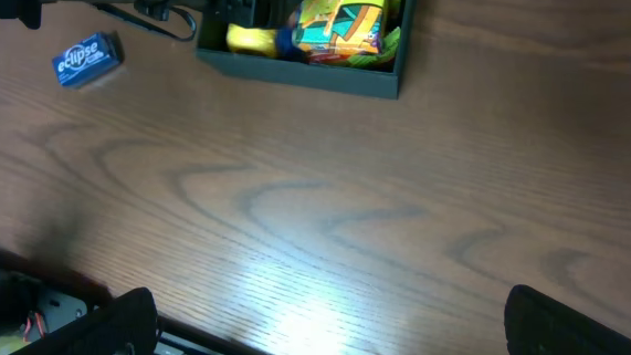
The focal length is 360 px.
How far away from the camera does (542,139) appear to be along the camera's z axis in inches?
13.91

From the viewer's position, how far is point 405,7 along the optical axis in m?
0.324

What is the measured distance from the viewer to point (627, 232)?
0.333 metres

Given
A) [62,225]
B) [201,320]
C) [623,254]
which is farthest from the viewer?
[62,225]

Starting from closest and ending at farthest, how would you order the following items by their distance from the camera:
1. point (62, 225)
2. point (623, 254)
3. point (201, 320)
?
point (623, 254) → point (201, 320) → point (62, 225)

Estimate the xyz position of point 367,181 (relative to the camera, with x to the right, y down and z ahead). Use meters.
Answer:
(0.056, 0.005, 0.388)

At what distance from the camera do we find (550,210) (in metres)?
0.348

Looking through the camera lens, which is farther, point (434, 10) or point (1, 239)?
point (1, 239)

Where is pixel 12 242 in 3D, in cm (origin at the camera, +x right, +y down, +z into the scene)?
(-40.1, 8.7, 48.0)

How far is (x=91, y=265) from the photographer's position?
0.454 m

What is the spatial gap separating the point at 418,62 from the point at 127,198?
0.380 m

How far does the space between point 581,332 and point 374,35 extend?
288 mm

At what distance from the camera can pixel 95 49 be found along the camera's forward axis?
0.439 meters

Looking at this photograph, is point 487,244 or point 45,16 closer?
point 487,244

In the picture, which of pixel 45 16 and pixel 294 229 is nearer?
pixel 294 229

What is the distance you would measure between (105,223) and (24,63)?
9.85 inches

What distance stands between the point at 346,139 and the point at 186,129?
0.195m

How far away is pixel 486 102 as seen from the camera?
0.366 metres

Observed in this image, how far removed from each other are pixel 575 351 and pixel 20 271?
23.84 inches

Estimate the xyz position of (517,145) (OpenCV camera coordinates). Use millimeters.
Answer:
(206, -33, 358)

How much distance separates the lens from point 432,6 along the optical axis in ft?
1.257

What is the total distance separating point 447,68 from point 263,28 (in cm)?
21.0

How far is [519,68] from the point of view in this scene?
1.186ft
